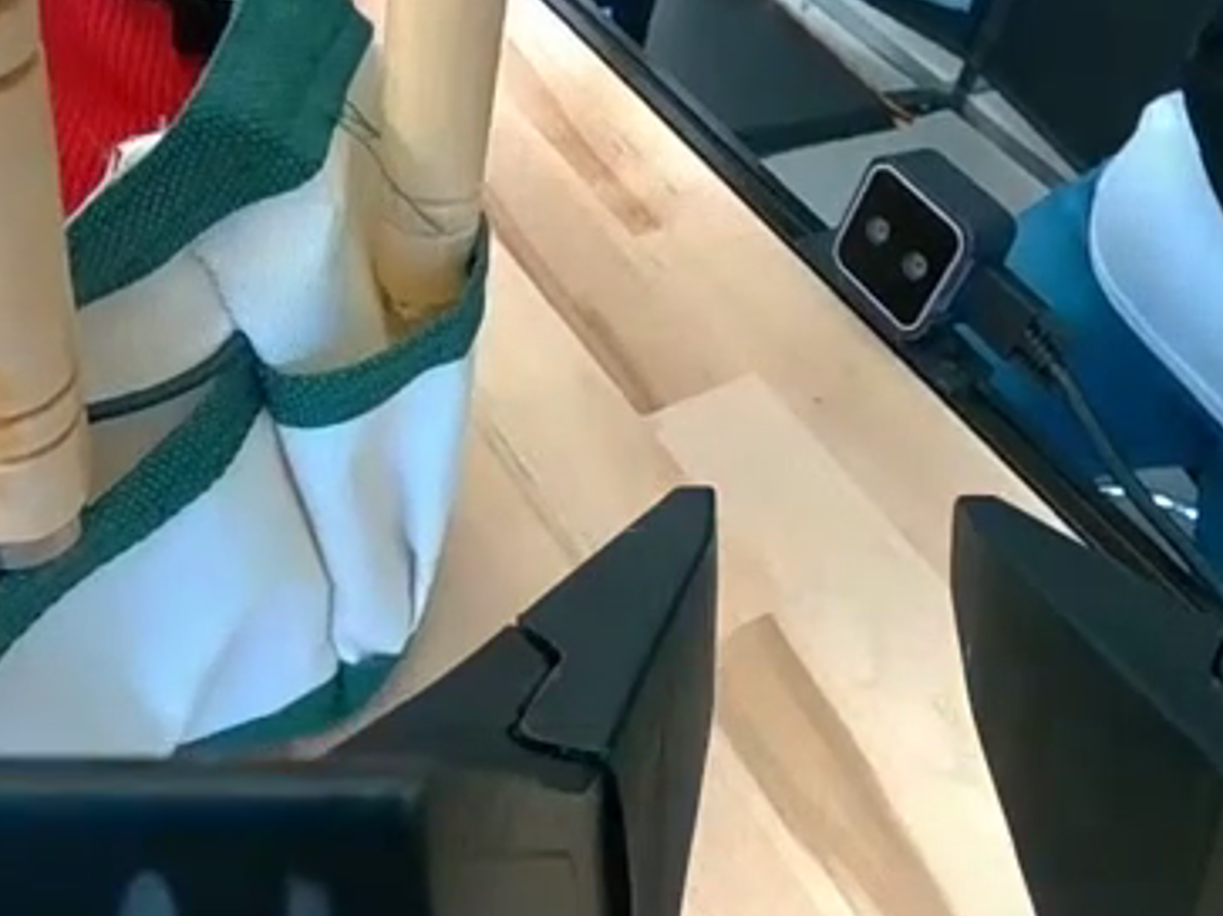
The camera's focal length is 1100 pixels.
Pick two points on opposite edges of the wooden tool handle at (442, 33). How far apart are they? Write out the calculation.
Real span: about 1.8 cm
Edges: (381, 28), (499, 39)
Span in pixels = sqrt((499 - 381)^2 + (39 - 28)^2) = 119 px
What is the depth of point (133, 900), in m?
0.04
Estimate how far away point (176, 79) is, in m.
0.20
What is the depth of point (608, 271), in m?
0.36
